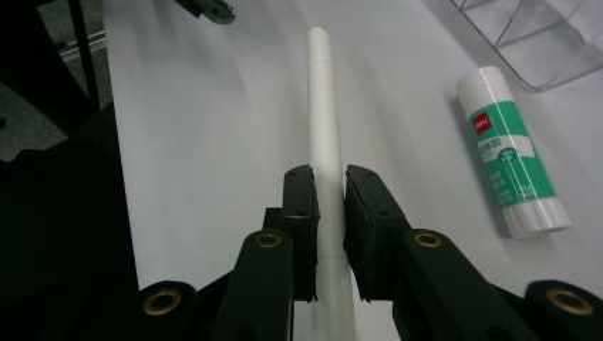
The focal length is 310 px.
The length of the glue stick at 535,215 is about 9.6cm.
The estimated depth of the white stick at 333,321 from the camera is 7.4cm.
